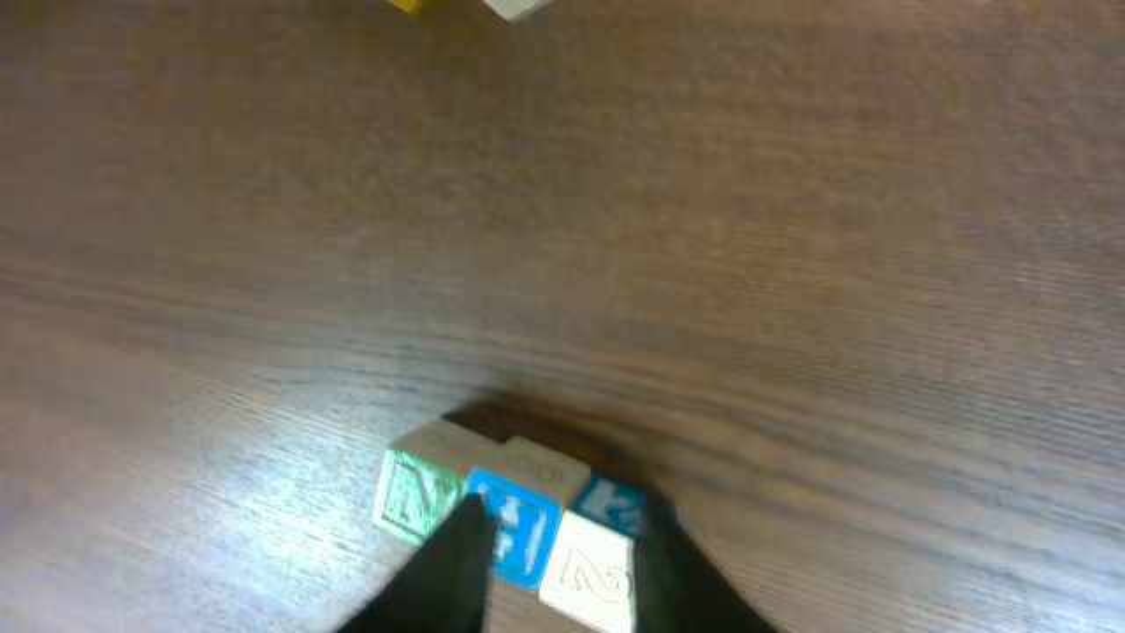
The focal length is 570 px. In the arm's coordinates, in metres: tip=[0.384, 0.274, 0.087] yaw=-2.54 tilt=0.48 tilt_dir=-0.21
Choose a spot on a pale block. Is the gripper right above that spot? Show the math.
Pale block: pixel (587, 588)
Spot straight below the gripper: (656, 401)
Gap right in the image ≈ -0.013 m
Gap up in the image ≈ -0.048 m
Image right, in the arm's axes = (cos(yaw), sin(yaw)) = (cos(-2.54), sin(-2.54)) = (-0.824, -0.566)
Image up, in the arm's axes = (-sin(yaw), cos(yaw)) = (0.566, -0.824)
Move = gap right × image right + gap up × image up = -0.013 × (-0.824, -0.566) + (-0.048) × (0.566, -0.824) = (-0.016, 0.047) m
Goal = tip + move = (0.384, 0.274) + (-0.016, 0.047) = (0.368, 0.321) m
Length of the move = √((-0.016)² + 0.047²) = 0.050 m
Lined up (within 0.02 m)? 0.050 ≥ 0.02, so no
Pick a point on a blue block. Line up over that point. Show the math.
Blue block: pixel (529, 516)
Spot straight below the gripper: (656, 401)
Gap right in the image ≈ -0.030 m
Gap up in the image ≈ -0.029 m
Image right, in the arm's axes = (cos(yaw), sin(yaw)) = (cos(-2.54), sin(-2.54)) = (-0.824, -0.566)
Image up, in the arm's axes = (-sin(yaw), cos(yaw)) = (0.566, -0.824)
Move = gap right × image right + gap up × image up = -0.030 × (-0.824, -0.566) + (-0.029) × (0.566, -0.824) = (0.008, 0.041) m
Goal = tip + move = (0.384, 0.274) + (0.008, 0.041) = (0.392, 0.315) m
Length of the move = √(0.008² + 0.041²) = 0.042 m
Already lined up (within 0.02 m)? 0.042 ≥ 0.02, so no
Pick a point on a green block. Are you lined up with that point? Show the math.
Green block: pixel (419, 493)
Spot straight below the gripper: (656, 401)
Gap right in the image ≈ -0.067 m
Gap up in the image ≈ -0.029 m
Image right, in the arm's axes = (cos(yaw), sin(yaw)) = (cos(-2.54), sin(-2.54)) = (-0.824, -0.566)
Image up, in the arm's axes = (-sin(yaw), cos(yaw)) = (0.566, -0.824)
Move = gap right × image right + gap up × image up = -0.067 × (-0.824, -0.566) + (-0.029) × (0.566, -0.824) = (0.039, 0.062) m
Goal = tip + move = (0.384, 0.274) + (0.039, 0.062) = (0.423, 0.336) m
Length of the move = √(0.039² + 0.062²) = 0.073 m
Lined up (within 0.02 m)? 0.073 ≥ 0.02, so no
